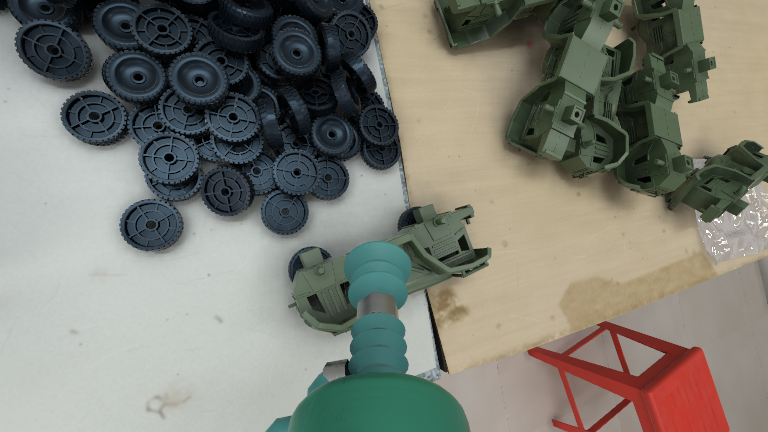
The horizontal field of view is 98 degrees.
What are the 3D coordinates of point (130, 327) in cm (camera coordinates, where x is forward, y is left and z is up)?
(26.1, 19.8, -8.7)

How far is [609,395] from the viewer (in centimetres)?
148.7

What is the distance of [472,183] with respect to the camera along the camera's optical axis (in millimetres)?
387

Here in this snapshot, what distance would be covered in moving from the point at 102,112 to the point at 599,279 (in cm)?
55.9

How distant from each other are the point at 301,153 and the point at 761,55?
925mm

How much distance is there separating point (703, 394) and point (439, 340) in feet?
4.038

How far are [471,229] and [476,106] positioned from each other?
5.84 inches

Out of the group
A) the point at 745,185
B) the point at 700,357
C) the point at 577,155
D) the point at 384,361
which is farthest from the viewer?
the point at 700,357

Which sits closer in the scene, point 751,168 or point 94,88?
point 94,88

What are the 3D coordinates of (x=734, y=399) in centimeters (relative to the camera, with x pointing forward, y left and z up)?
(179.3, -187.7, -98.3)

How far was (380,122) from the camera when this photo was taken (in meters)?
0.329

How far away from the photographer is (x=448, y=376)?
1225 millimetres

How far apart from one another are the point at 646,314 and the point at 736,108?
137.9cm

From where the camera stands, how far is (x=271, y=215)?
29.9 centimetres

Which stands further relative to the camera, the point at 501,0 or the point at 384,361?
the point at 501,0

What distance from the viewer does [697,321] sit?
5.753ft

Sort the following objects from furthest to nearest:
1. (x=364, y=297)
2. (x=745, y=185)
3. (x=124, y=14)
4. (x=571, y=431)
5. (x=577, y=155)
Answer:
(x=571, y=431) → (x=745, y=185) → (x=577, y=155) → (x=124, y=14) → (x=364, y=297)

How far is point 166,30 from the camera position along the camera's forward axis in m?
0.265

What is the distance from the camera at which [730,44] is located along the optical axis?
0.620 meters

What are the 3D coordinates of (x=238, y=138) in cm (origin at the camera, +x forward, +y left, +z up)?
(27.0, 11.7, 6.2)

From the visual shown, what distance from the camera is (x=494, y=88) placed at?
413 mm

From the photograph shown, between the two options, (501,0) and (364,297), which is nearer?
(364,297)

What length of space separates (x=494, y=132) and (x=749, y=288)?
2576mm
